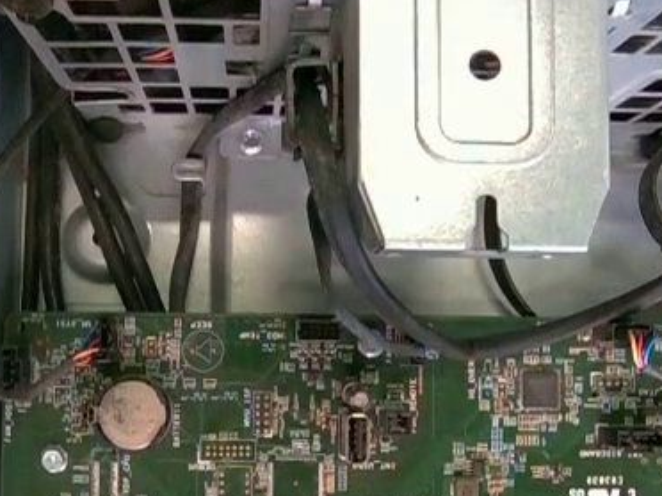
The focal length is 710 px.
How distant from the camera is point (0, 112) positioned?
0.202 meters

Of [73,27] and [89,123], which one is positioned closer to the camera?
[73,27]

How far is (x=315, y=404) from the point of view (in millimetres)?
210

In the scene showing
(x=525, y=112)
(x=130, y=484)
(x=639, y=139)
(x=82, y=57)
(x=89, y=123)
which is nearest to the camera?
(x=525, y=112)

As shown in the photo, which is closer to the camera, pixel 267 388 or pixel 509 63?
pixel 509 63

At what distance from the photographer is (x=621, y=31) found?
0.170 m

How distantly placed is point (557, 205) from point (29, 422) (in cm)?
15.7

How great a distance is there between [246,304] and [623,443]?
12.2 centimetres

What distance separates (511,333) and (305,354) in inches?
2.39

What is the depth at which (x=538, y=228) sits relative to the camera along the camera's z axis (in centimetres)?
13.9

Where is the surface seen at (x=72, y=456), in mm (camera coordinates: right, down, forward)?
(-77, 62, 199)

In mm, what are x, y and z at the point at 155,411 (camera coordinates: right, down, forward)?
(-51, 47, 197)

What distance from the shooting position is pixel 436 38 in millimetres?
142

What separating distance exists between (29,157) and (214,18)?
0.096 metres

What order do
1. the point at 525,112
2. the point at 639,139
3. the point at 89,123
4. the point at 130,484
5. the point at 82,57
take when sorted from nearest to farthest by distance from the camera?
the point at 525,112 → the point at 82,57 → the point at 130,484 → the point at 89,123 → the point at 639,139

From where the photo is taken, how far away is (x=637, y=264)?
0.241 meters

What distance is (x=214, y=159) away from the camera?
0.230 meters

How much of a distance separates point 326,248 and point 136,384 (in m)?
0.079

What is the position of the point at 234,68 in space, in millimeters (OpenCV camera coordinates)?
(-26, -47, 188)

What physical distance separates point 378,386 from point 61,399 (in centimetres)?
9.5

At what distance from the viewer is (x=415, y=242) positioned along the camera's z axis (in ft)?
0.446

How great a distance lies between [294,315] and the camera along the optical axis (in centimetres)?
21.3

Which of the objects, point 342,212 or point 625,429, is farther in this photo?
point 625,429
